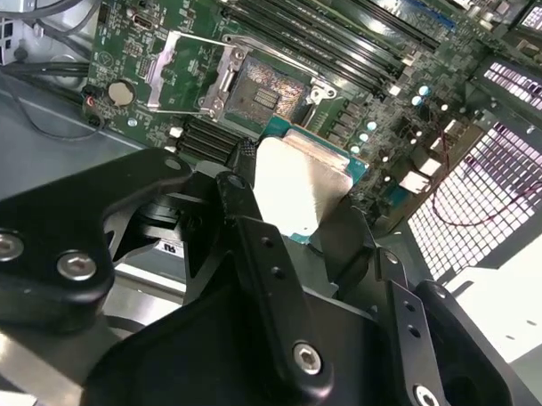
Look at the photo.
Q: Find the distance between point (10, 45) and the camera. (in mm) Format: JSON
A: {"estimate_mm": 285}
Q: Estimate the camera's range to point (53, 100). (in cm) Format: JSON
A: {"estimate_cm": 31.6}
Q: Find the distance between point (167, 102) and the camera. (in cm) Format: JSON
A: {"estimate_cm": 30.6}
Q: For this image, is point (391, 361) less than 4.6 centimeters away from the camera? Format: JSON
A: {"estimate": false}
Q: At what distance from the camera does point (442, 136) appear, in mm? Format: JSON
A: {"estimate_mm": 286}
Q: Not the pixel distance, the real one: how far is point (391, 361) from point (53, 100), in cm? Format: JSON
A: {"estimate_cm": 35.2}
